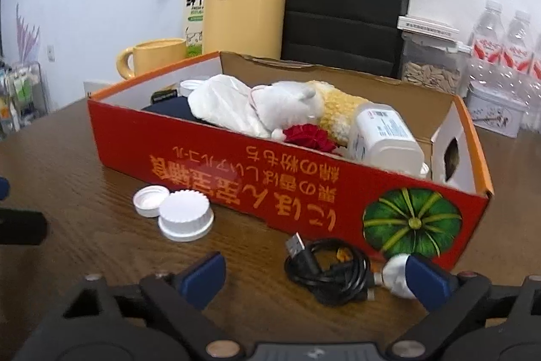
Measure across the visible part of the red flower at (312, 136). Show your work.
Real span ≈ 4.1 cm
Edge pixels: (284, 130), (332, 141)
Span in pixels = √((332 − 284)² + (141 − 130)²) = 49 px
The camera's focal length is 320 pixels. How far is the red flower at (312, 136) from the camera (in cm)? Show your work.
Depth = focal length × real span / span in pixels = 320 × 4.1 / 49 = 26.8 cm
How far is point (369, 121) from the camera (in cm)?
24.2
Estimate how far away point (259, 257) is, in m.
0.198
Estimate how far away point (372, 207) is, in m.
0.183
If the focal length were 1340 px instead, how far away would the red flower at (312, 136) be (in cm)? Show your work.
Depth = focal length × real span / span in pixels = 1340 × 4.1 / 49 = 112.1 cm
